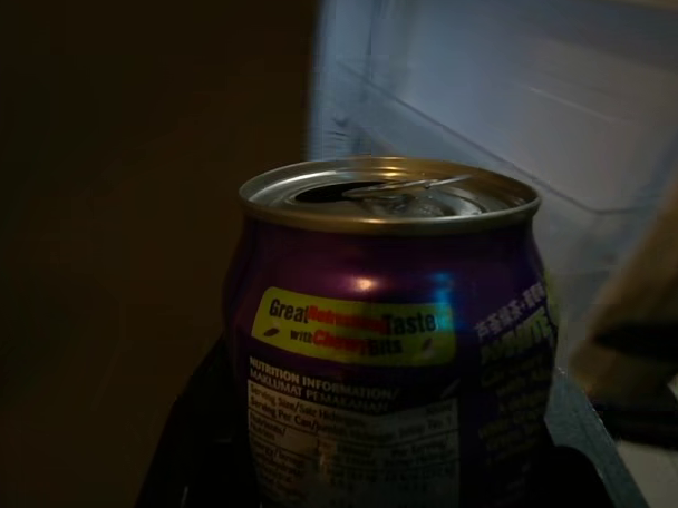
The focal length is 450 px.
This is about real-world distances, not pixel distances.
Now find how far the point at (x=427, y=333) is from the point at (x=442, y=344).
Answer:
From the point at (x=442, y=344) to the point at (x=427, y=333) it is 0.002 m.
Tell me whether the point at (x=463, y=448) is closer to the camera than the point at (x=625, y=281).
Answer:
yep
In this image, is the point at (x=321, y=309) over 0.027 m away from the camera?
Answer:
yep
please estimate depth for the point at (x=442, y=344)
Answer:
From where the picture was taken, the point at (x=442, y=344) is about 0.055 m away.
